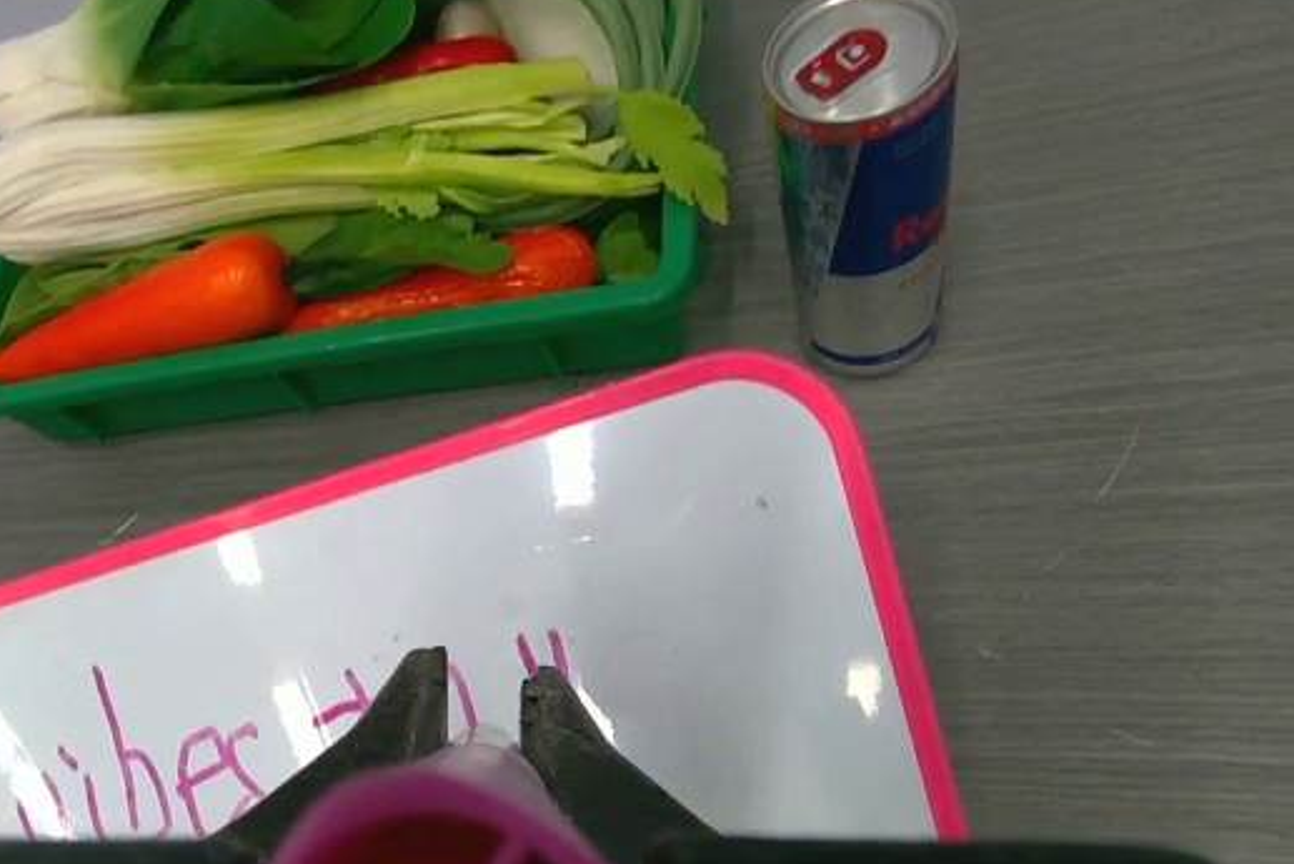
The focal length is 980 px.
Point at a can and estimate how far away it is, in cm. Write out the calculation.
Position in the image: (862, 63)
Edge pixels: (779, 176), (947, 176)
Size in the image = 947 − 779 = 168 px
True size ≈ 4.8 cm
Depth = focal length × true size ÷ size in the image = 980 × 4.8 ÷ 168 = 28.0 cm
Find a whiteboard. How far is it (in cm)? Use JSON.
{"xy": [667, 534], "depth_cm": 19.5}
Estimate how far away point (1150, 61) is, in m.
0.384
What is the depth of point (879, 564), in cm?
18.1
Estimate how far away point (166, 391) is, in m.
0.456
